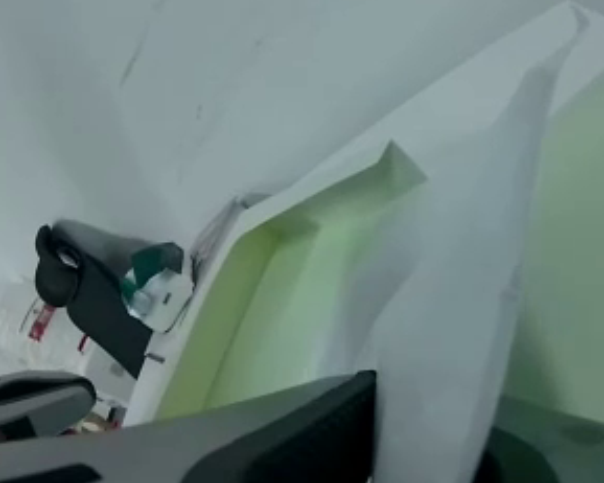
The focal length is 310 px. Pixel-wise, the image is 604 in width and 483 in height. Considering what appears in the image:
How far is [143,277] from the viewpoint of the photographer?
44.4 centimetres

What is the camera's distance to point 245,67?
0.41 metres

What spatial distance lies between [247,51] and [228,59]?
0.105 ft

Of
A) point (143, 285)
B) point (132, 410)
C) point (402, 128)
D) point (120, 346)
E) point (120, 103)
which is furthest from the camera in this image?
point (120, 346)

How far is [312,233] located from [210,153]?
32.2 cm

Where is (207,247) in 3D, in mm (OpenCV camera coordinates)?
(-159, 11, 541)

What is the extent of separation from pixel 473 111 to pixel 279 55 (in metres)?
0.28

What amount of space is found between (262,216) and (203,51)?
0.29 metres

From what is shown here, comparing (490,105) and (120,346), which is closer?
(490,105)

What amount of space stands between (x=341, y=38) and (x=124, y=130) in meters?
0.42

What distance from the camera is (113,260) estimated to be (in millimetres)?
934

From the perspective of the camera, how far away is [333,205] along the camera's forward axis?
9.89 inches

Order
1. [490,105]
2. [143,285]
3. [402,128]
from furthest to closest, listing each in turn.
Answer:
1. [143,285]
2. [402,128]
3. [490,105]

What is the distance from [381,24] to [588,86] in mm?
264

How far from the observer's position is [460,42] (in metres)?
0.31

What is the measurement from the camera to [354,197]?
0.754 feet

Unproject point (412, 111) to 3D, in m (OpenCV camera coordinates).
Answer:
(0.119, -0.146, 0.319)

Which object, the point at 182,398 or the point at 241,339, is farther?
the point at 241,339

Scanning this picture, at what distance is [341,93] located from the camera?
0.41m

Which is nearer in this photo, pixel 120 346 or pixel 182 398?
pixel 182 398

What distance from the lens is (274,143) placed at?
1.636 feet

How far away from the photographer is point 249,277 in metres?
0.35

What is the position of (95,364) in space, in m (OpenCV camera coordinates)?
(-0.951, 0.550, 1.330)
